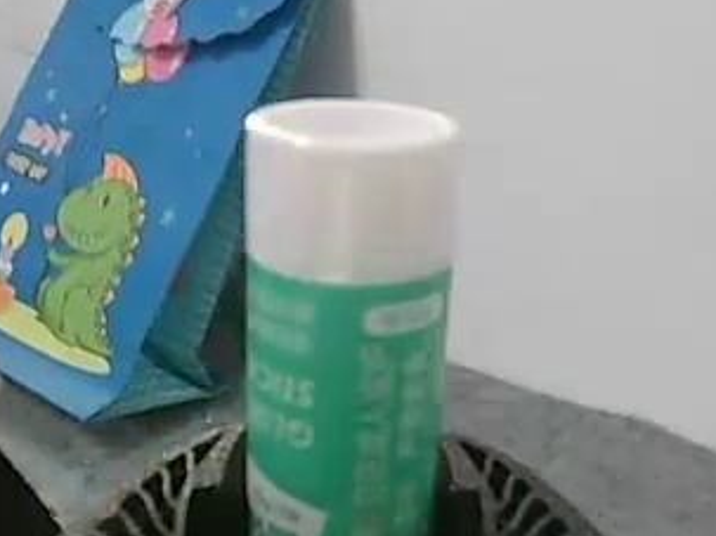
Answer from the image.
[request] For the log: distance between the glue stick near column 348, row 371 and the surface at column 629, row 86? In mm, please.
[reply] 377
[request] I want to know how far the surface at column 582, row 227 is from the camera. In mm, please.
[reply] 490
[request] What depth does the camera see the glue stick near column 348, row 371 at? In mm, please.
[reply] 105
